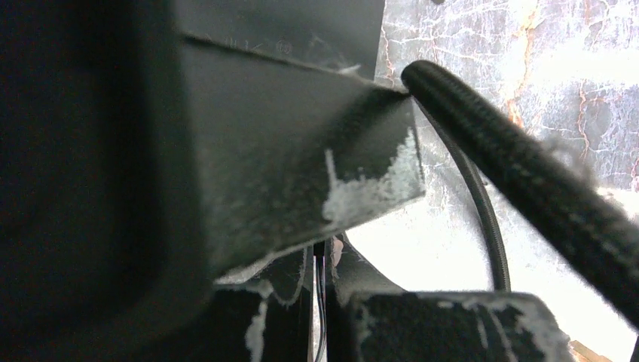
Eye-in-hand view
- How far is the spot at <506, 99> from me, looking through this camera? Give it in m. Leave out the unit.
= 0.160
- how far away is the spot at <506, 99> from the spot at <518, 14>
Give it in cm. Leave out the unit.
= 4.0
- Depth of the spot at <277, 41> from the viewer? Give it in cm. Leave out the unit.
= 11.2
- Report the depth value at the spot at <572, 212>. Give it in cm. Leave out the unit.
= 4.2
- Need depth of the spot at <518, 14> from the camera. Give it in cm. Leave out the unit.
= 15.6
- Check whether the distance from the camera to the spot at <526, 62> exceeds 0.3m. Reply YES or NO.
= NO.
